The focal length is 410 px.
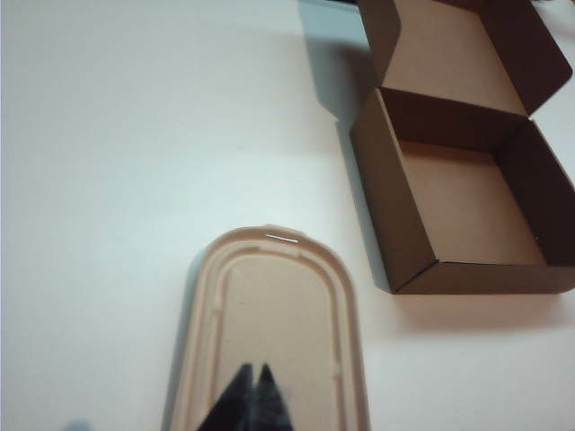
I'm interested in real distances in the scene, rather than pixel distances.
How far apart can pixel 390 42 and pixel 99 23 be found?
0.925 ft

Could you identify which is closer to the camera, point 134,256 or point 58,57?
point 134,256

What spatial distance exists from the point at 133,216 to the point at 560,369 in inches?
15.06

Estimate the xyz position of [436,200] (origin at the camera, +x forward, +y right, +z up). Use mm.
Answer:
(422, 146, 16)

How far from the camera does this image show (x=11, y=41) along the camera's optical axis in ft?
1.15

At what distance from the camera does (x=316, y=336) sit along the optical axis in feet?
0.98

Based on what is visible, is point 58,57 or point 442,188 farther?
point 442,188

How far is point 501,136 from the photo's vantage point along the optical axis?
0.48m

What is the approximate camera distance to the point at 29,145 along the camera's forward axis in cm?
30.3

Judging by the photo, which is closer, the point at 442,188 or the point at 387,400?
the point at 387,400

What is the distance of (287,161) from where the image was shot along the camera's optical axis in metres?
0.38

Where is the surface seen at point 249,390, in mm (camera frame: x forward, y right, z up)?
(91, -10, -39)

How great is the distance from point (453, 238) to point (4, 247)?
36.7 cm

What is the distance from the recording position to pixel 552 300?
40.4 cm

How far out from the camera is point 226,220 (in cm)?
32.5

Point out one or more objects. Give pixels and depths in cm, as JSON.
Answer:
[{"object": "paper box", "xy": [462, 192], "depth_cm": 44.3}, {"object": "white counter", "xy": [117, 135], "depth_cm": 33.4}, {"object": "lid", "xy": [269, 333], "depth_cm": 28.7}]

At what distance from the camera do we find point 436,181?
43.9cm

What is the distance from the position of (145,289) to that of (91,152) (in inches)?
4.81
